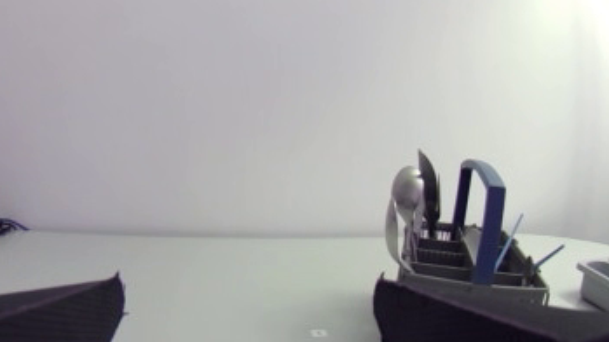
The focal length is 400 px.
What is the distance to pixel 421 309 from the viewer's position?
8.3 cm

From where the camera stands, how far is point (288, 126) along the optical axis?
2.631 feet

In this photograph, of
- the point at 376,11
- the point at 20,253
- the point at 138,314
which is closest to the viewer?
the point at 138,314

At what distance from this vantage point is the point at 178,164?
758 millimetres

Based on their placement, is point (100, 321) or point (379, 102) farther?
point (379, 102)

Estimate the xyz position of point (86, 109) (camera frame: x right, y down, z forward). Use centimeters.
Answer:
(-42.9, -12.9, 69.6)

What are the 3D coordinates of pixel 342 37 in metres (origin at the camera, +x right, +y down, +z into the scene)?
(0.086, -0.281, 0.803)

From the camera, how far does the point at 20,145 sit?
66.7 cm

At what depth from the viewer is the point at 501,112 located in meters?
0.93

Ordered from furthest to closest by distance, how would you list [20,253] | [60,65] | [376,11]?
[376,11] > [60,65] > [20,253]

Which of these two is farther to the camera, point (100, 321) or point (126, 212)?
point (126, 212)

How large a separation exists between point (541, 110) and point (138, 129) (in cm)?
102.8

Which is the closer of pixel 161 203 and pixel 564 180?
pixel 161 203

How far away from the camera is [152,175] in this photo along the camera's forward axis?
74.8 centimetres

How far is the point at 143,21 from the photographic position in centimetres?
70.0

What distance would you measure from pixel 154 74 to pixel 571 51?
3.798ft

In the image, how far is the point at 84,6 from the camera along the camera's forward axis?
66.2cm

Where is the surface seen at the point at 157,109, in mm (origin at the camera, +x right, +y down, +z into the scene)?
(-285, -124, 733)

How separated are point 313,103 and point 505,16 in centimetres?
59.1

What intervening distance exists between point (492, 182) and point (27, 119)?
0.82 meters

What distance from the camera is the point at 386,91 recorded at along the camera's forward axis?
842mm

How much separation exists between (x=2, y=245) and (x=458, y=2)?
1.13 m

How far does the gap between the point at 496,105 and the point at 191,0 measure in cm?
76.0
